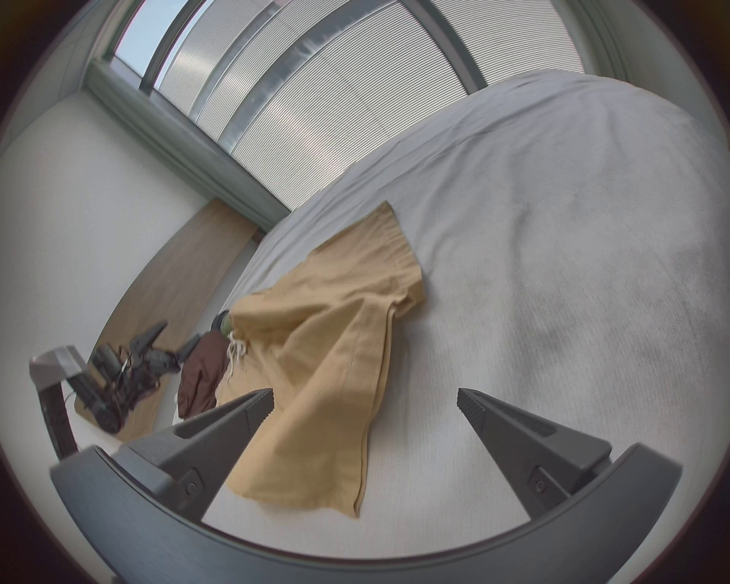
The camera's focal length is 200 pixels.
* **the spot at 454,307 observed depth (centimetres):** 15.5
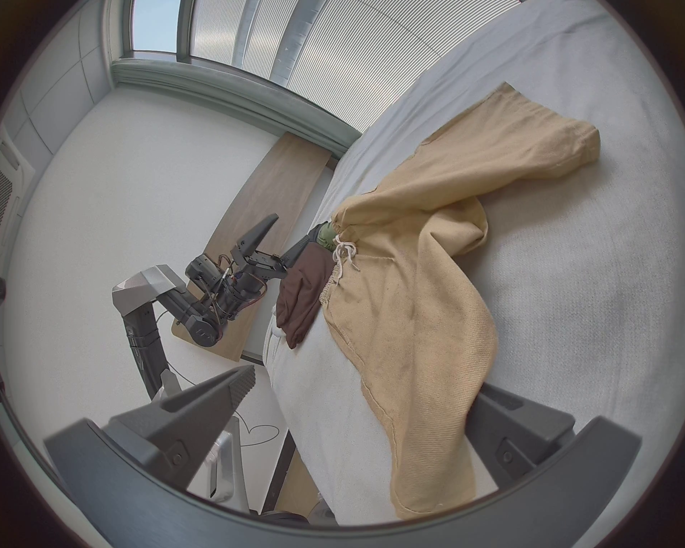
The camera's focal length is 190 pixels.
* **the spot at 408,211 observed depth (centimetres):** 23.9
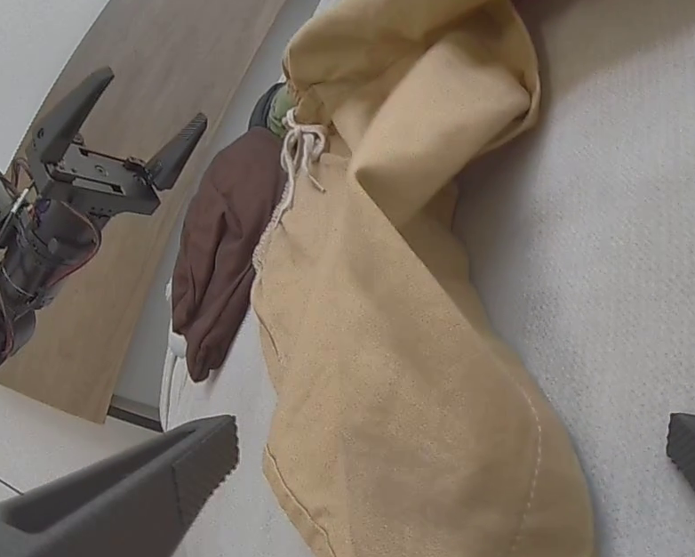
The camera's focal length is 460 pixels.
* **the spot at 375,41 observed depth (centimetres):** 24.4
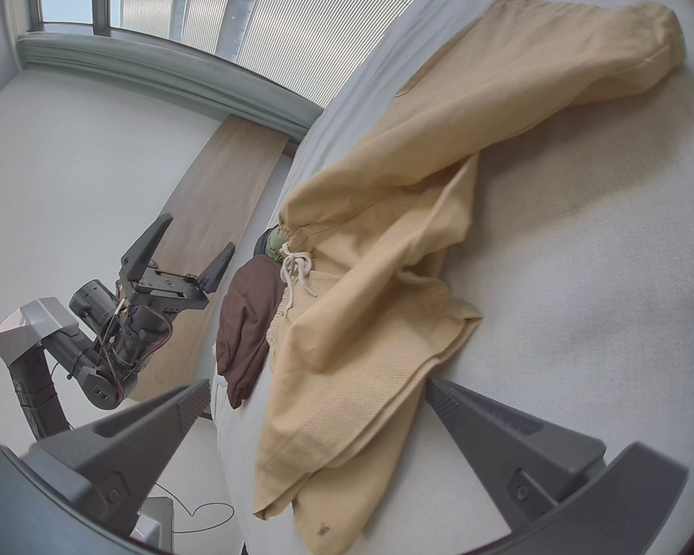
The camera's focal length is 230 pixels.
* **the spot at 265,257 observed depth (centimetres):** 51.2
